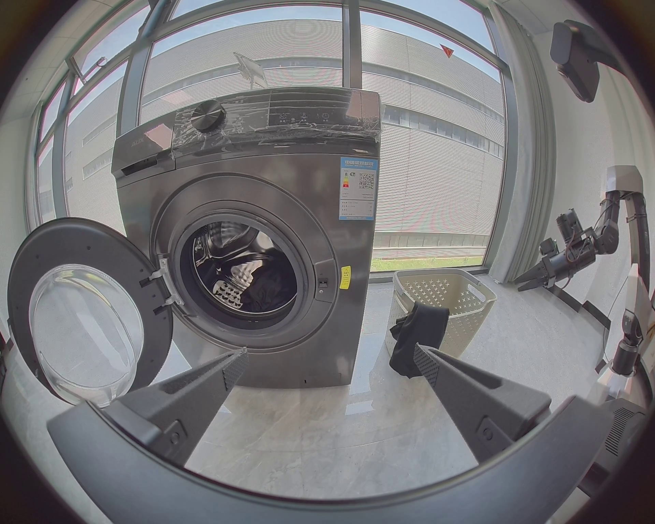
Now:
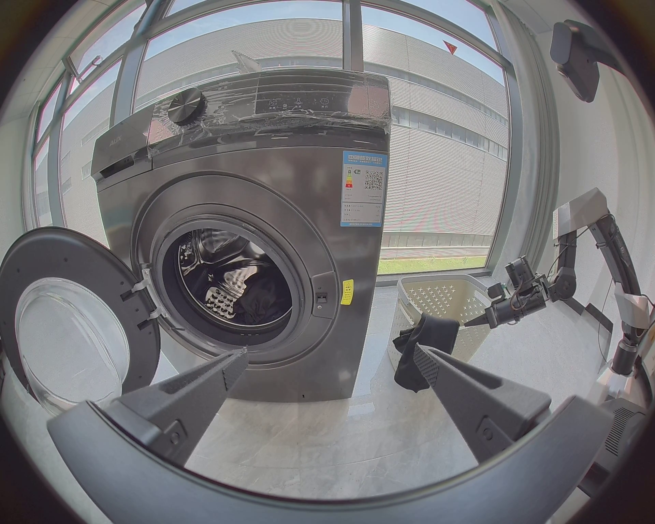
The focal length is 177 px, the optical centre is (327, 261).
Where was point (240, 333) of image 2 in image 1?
[248, 320]
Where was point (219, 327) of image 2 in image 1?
[229, 314]
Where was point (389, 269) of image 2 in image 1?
[390, 268]
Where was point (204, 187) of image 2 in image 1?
[223, 185]
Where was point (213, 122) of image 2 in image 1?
[232, 131]
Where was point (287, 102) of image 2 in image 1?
[294, 116]
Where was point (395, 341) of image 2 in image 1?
[391, 329]
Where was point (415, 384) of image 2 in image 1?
[409, 370]
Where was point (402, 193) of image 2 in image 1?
[401, 194]
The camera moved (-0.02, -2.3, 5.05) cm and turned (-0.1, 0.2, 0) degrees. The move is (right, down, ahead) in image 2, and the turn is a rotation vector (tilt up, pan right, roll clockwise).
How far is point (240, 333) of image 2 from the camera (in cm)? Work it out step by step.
Same point in image 1: (248, 320)
Lens distortion: too large to triangulate
Estimated depth ≈ 42.3 cm
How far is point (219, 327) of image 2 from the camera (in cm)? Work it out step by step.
Same point in image 1: (229, 314)
Lens distortion: too large to triangulate
Estimated depth ≈ 41.0 cm
